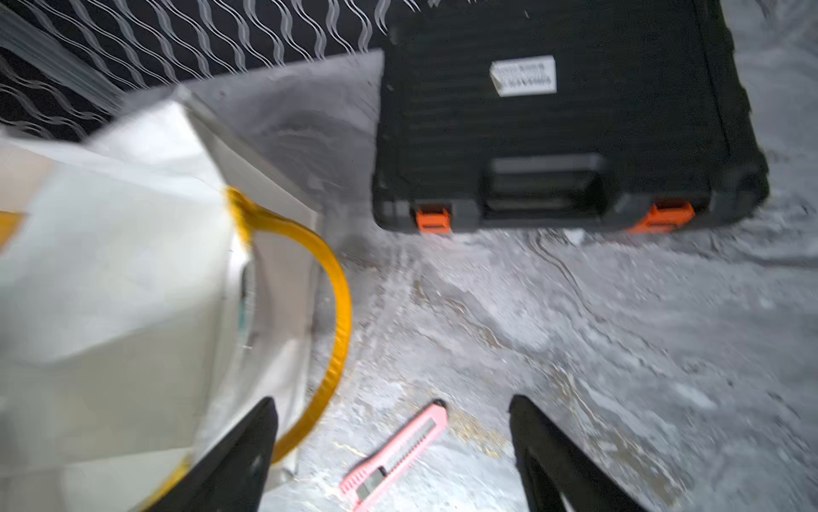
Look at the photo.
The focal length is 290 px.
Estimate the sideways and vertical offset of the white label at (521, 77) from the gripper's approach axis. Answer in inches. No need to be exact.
Right: 6 in, up: 4 in
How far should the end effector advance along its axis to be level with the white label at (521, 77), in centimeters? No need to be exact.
32 cm
